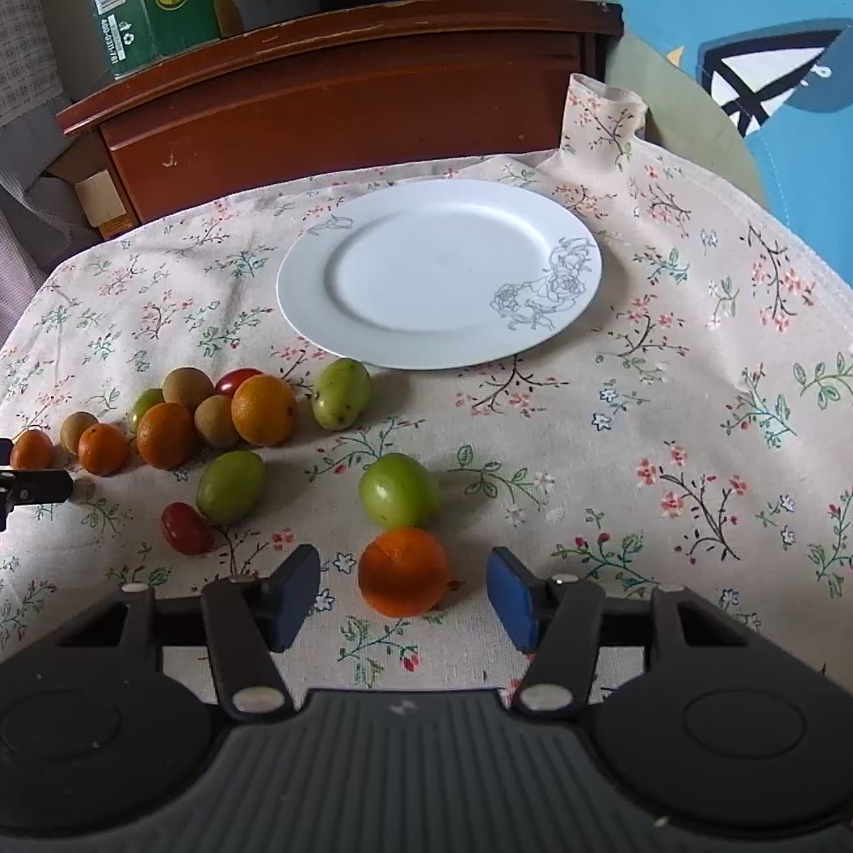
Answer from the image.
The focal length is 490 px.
Q1. A pointer held at the tomato at (187, 534) should indicate the orange at (402, 569). Which way in the image does it aim horizontally, right or left?
A1. Right

Q2. Which would be the incorrect pick if the instruction was 'take the one on the left in this view', the orange at (402, 569) or the tomato at (187, 534)?
A2. The orange

